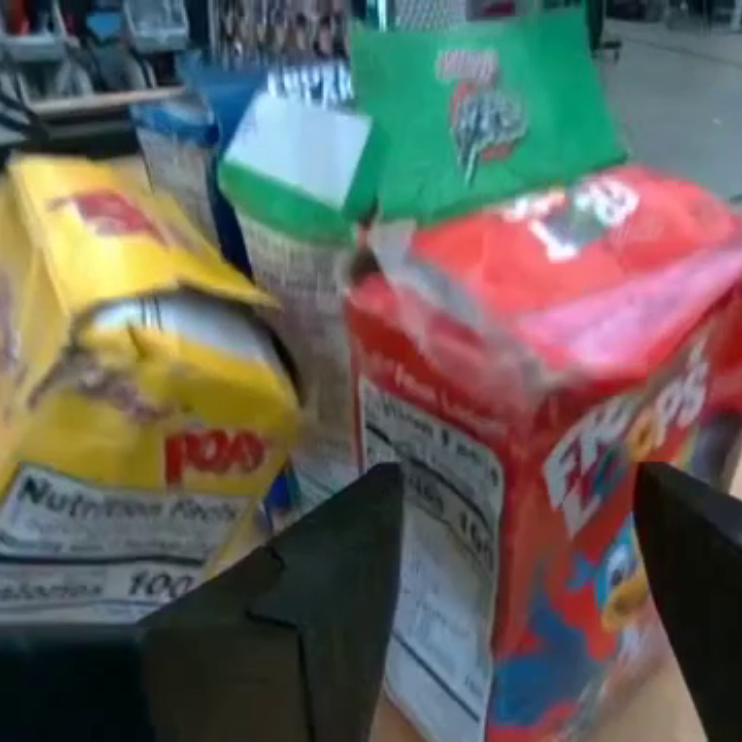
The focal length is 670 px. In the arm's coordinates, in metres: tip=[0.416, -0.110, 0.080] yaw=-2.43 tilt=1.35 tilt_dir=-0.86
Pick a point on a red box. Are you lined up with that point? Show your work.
Red box: at (584, 392)
Spot straight below the gripper: (517, 488)
Error right in the picture ≈ 0.005 m
Error up in the picture ≈ -0.014 m, ignoring height (the point only appears above the landing spot because of the viewpoint)
Picture right, in the arm's axes = (cos(yaw), sin(yaw)) = (cos(-2.43), sin(-2.43)) = (-0.757, -0.653)
Picture up, in the arm's axes = (-sin(yaw), cos(yaw)) = (0.653, -0.757)
Move = error right × picture right + error up × picture up = 0.005 × (-0.757, -0.653) + (-0.014) × (0.653, -0.757) = (-0.013, 0.007) m
Goal = tip + move = (0.416, -0.110) + (-0.013, 0.007) = (0.403, -0.103) m
Distance to move = √((-0.013)² + 0.007²) = 0.015 m
Lined up (within 0.02 m)? 0.015 < 0.02, so yes
